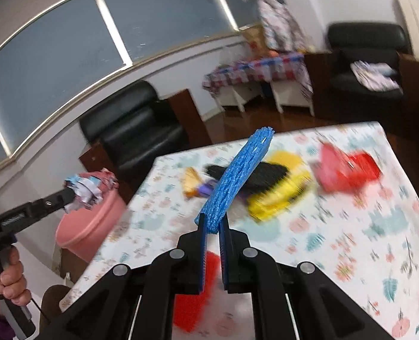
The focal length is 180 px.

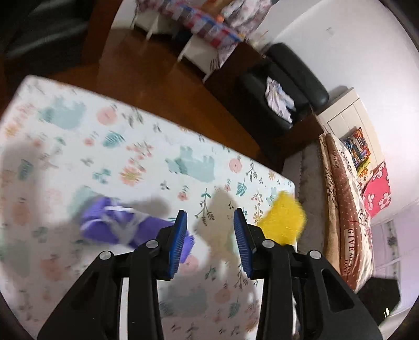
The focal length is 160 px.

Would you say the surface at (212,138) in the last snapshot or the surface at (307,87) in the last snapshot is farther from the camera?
surface at (307,87) in the last snapshot
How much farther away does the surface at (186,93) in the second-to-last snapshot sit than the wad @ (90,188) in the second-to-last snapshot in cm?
103.0
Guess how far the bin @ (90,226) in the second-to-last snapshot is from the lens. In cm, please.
29.0
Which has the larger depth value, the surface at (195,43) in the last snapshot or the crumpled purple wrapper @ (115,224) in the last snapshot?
surface at (195,43) in the last snapshot
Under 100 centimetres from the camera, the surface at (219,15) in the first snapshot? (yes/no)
No
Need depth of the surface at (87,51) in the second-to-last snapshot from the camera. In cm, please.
120.9
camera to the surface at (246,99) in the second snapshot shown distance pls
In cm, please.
110.3
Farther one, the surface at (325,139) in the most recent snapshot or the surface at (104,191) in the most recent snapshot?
surface at (325,139) in the most recent snapshot
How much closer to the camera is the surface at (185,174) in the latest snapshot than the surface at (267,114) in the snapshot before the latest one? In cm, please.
148.5
